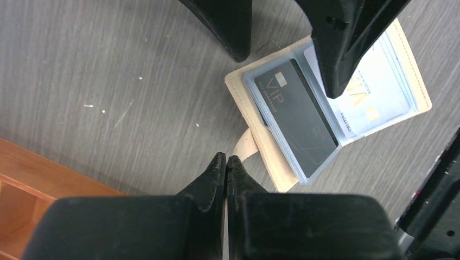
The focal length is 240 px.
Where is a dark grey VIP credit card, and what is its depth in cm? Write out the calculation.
Location: (283, 86)
Endpoints: (273, 69), (323, 161)
Size in pixels = √((323 − 273)² + (161 − 69)²) = 105 px
Real size ≈ 8.3 cm
Distance = focal length × real size / size in pixels = 240 × 8.3 / 105 = 19.0 cm
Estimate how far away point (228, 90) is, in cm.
22.1
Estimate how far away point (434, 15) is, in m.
0.186
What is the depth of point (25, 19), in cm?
23.5
